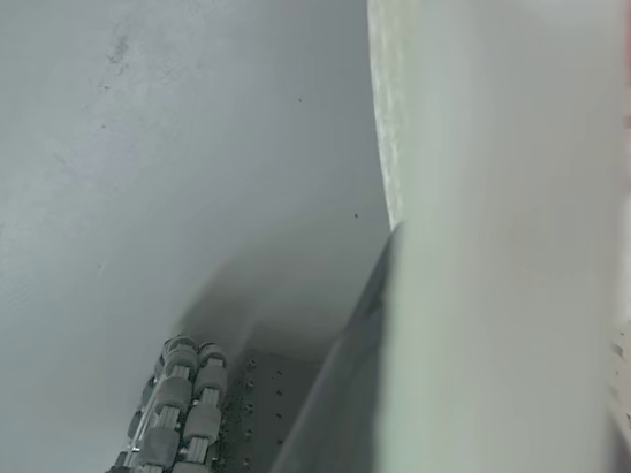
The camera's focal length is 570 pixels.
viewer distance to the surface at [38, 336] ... 0.469 m.
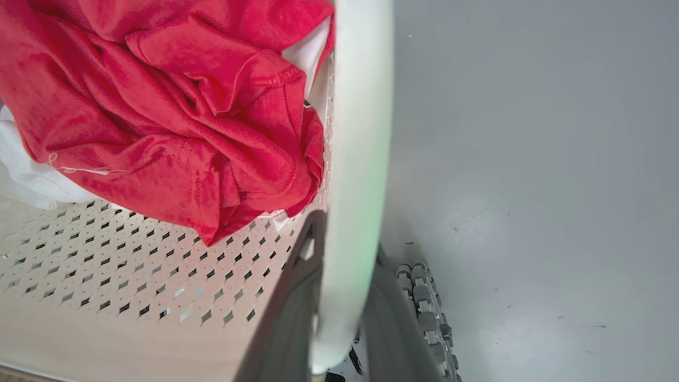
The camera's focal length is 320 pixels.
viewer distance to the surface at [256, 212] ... 0.216 m.
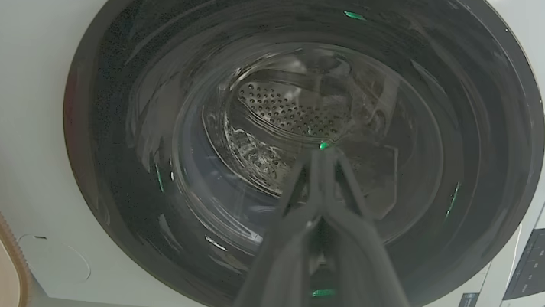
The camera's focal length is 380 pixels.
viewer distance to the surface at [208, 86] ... 0.411 m.
